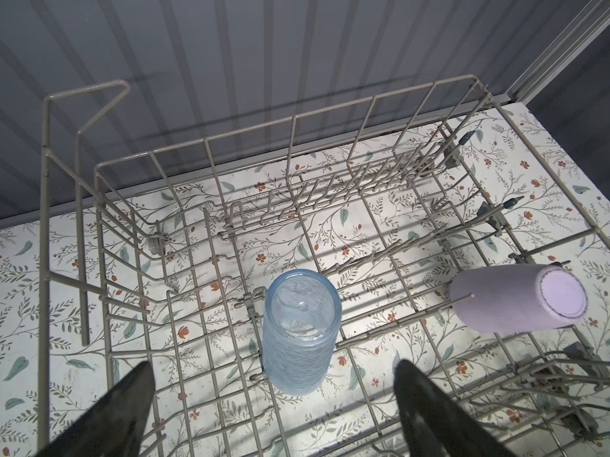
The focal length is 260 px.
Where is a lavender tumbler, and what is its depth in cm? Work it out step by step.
Pixel: (526, 297)
Endpoints: (515, 264), (521, 331)
Size in pixels = √((521 - 515)² + (331 - 264)²) = 67 px
Physical size ≈ 6.9 cm
Depth = focal length · physical size / size in pixels = 260 · 6.9 / 67 = 26.8 cm
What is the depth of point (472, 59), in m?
0.48
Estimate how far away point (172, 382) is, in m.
0.34
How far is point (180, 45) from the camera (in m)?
0.30
